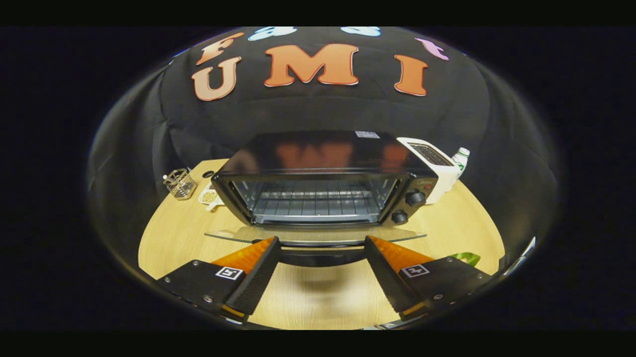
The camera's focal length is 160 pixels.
Quick sanity check: the white toaster seen at (435,166) more than 100 mm out from the camera? yes
Order the black toaster oven seen at (323,169) and the point at (248,100) by distance to the camera: which is closest? the black toaster oven seen at (323,169)
How far is the black toaster oven seen at (323,169) to the white toaster seen at (435,166)? 273 mm
Who is nearer to the camera, the point at (361,211) or the point at (405,273)? the point at (405,273)
From where this photo was taken, how far away is the point at (233,91)? 496 mm
Give the 3D distance separating the point at (267,92) and the point at (233,91). 162 mm
Say the depth of the point at (292,79). 475 mm
How far does the camera sit from the point at (267,92)? 516 mm
